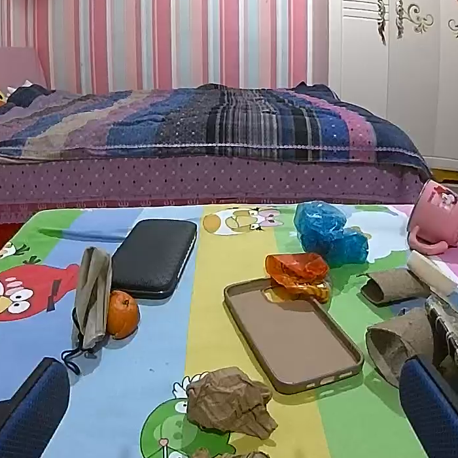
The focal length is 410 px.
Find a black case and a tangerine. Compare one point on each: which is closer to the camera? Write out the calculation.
Black case: at (155, 258), depth ≈ 43.6 cm
Tangerine: at (123, 315), depth ≈ 33.5 cm
Depths: 33.5 < 43.6
Closer: tangerine
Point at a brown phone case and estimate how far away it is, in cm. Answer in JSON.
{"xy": [290, 332], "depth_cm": 33.9}
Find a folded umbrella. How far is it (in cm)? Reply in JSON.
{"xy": [93, 300], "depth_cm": 31.6}
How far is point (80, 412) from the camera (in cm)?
25.8
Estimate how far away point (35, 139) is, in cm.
125.2
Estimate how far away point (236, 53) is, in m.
2.867
